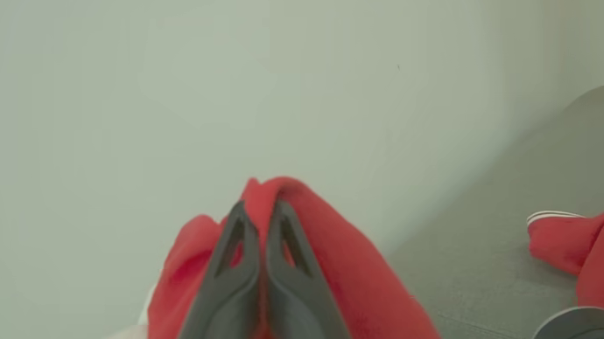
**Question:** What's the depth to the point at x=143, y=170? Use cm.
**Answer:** 54.1 cm.

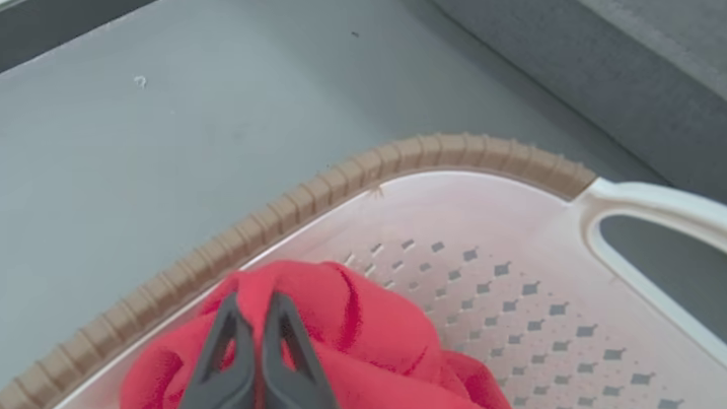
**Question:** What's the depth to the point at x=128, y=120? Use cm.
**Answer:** 34.1 cm.

